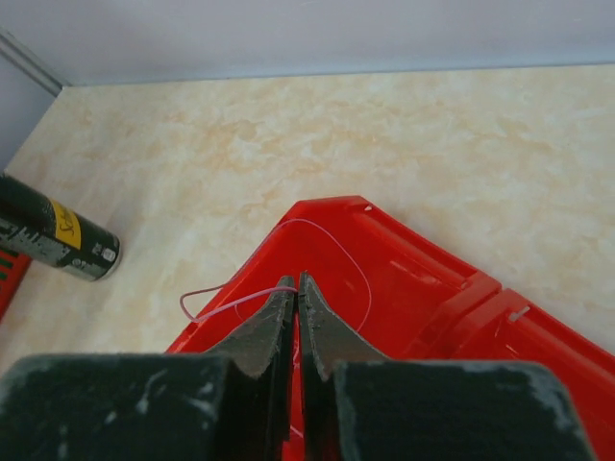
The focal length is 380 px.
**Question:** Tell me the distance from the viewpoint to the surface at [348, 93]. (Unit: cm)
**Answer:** In camera coordinates, the surface at [348, 93] has a depth of 38.6 cm.

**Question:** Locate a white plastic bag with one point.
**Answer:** I don't see a white plastic bag.

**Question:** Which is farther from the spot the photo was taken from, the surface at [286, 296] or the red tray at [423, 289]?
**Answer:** Comparing how far the surface at [286, 296] and the red tray at [423, 289] are from the camera, the farther is the red tray at [423, 289].

